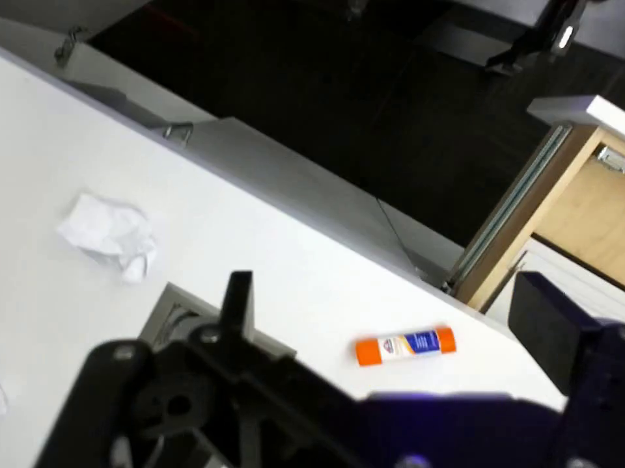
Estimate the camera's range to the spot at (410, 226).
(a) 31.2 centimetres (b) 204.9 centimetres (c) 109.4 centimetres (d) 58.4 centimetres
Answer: c
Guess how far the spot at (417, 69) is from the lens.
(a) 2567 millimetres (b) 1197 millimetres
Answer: b
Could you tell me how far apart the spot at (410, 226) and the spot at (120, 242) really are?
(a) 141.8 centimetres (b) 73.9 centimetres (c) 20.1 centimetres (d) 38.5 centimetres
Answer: b
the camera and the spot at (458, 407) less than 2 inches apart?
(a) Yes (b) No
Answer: b
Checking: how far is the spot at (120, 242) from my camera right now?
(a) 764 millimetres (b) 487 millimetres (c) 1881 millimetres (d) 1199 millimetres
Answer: b
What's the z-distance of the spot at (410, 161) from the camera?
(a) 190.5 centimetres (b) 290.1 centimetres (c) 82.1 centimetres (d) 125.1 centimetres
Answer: d
